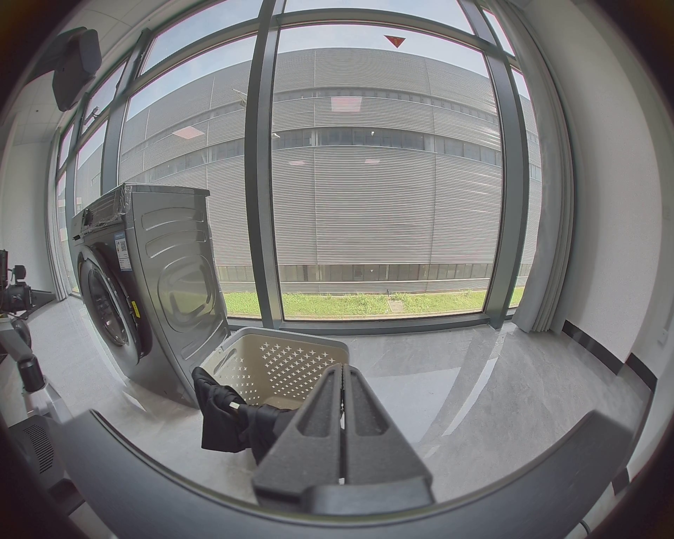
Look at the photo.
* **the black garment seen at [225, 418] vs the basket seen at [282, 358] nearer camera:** The black garment
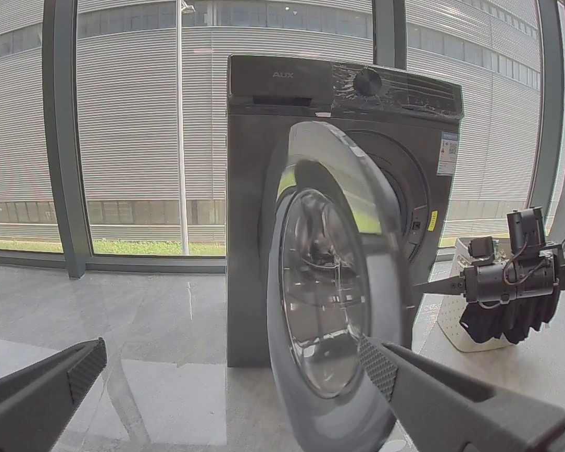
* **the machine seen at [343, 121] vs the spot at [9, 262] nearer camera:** The machine seen at [343, 121]
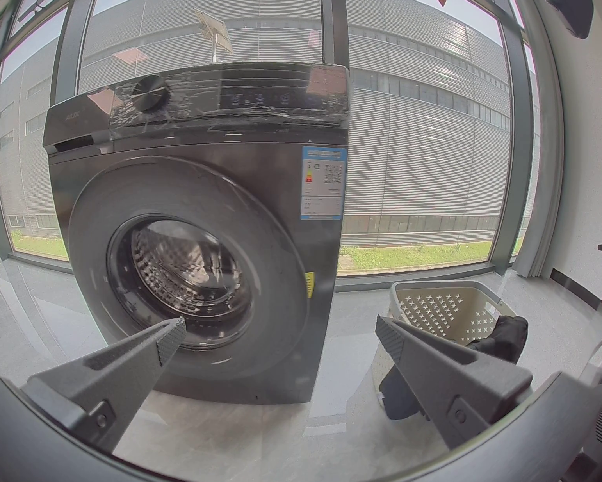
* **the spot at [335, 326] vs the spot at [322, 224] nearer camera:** The spot at [322, 224]
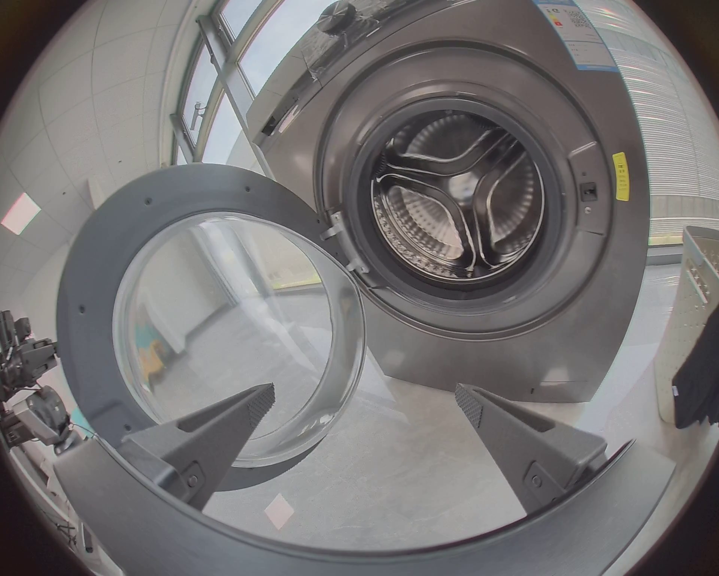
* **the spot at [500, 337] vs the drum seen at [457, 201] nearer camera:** The spot at [500, 337]
